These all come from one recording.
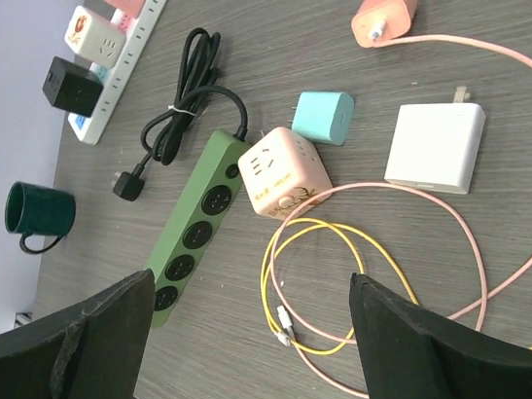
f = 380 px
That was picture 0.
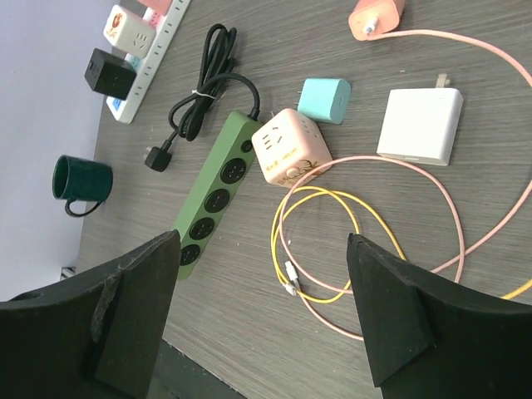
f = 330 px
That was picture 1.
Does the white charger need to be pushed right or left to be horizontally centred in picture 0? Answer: left
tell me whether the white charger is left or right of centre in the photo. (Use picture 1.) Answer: right
